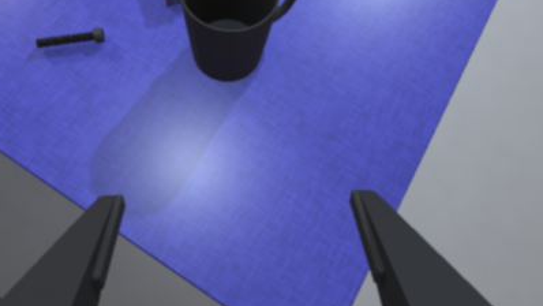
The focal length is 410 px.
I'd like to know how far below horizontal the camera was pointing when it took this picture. 74°.
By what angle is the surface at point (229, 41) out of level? 88°.
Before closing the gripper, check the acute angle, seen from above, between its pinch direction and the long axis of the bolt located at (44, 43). 10°.
